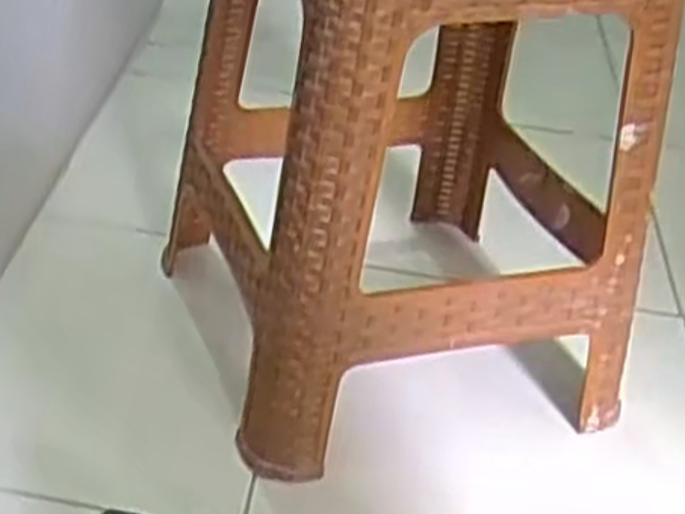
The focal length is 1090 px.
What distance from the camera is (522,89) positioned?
4.497ft

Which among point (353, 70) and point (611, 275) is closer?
point (353, 70)

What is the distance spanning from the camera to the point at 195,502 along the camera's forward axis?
88.1 cm

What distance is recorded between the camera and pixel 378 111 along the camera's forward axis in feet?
2.546

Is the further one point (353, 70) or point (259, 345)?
point (259, 345)

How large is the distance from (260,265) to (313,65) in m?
0.193

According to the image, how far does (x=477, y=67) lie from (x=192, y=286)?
368 mm

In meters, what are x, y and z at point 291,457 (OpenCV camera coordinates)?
(-0.043, 0.165, 0.907)

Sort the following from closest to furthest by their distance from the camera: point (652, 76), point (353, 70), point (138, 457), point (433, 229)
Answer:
point (353, 70), point (652, 76), point (138, 457), point (433, 229)

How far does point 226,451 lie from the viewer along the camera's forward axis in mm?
937

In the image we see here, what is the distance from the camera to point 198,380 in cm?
100.5

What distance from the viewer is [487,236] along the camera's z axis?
49.62 inches

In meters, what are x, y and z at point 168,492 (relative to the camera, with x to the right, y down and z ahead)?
(-0.143, 0.193, 0.890)

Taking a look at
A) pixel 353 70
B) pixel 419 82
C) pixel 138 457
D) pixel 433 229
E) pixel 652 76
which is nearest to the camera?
pixel 353 70

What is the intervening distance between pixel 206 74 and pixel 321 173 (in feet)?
0.900

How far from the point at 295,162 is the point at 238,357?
375 mm

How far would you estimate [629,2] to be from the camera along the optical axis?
79.3cm

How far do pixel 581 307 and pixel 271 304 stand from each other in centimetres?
26.7

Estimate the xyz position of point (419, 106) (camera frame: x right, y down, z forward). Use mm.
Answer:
(81, -160, 1166)

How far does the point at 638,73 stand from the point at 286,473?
0.419m

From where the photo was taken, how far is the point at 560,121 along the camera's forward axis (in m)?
1.462

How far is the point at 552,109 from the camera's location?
4.695ft

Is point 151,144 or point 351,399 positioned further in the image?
point 151,144
